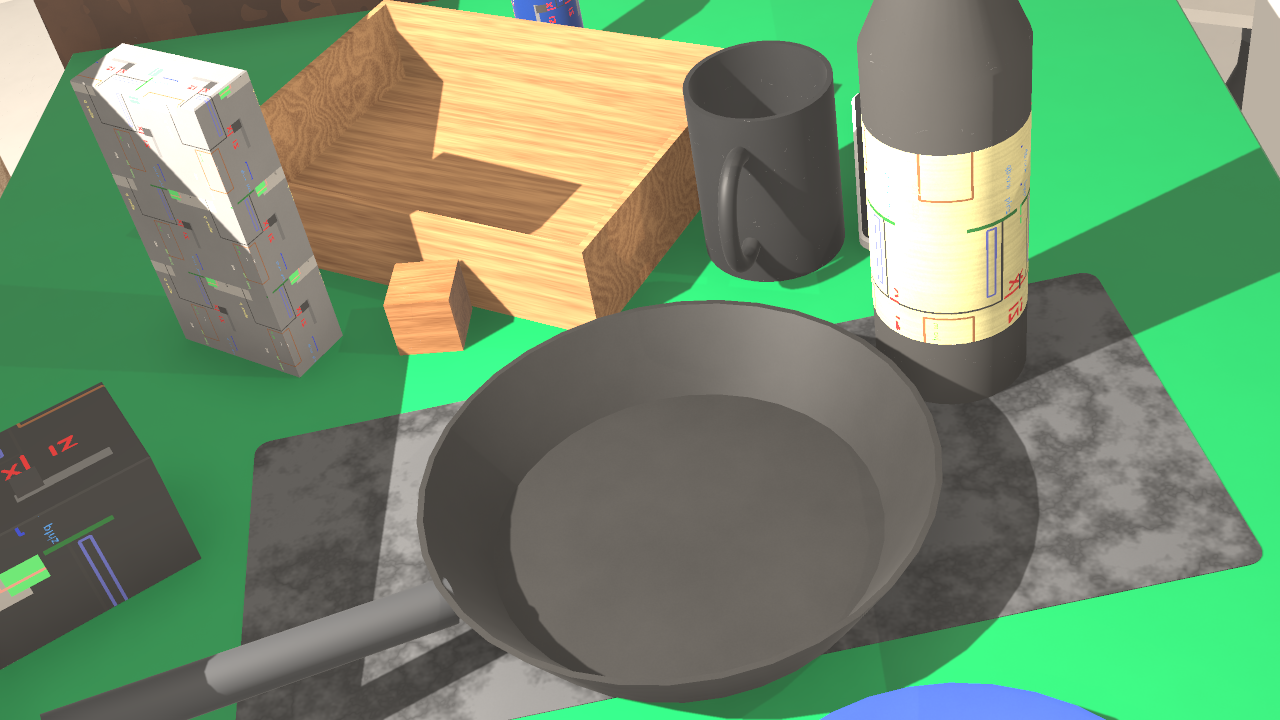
How far back from the lens is the surface at (158, 222)? No need to be exact.

84 centimeters

How far back from the lens is the box near (210, 204)? No need to be exact.

80 centimeters

How far back from the lens is the surface at (274, 63)? No need to be exact.

114 centimeters

How far back from the lens is the pan near (638, 514)? No need to be exact.

74 centimeters

How far back from the lens is the bin near (492, 156)? No need to be exact.

100 centimeters

How far back from the lens is the mug near (766, 159)? No need to be exact.

81 centimeters

The surface at (1229, 623) or the surface at (138, 250), farther from camera?

the surface at (138, 250)

What's the distance between the box near (210, 204) and the mug near (766, 159)? No need to be exact.

29 centimeters

